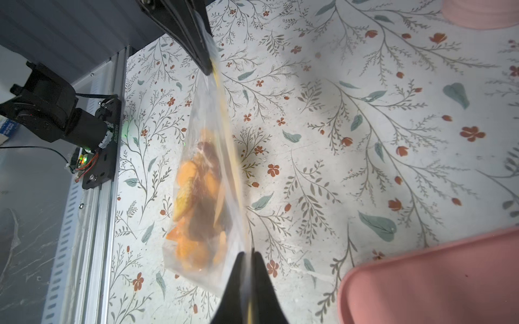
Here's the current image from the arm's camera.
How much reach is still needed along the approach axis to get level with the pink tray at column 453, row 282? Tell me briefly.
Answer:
Around 27 millimeters forward.
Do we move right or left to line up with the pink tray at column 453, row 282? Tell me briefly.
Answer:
Right.
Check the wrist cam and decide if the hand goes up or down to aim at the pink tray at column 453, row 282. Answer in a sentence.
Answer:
Go down.
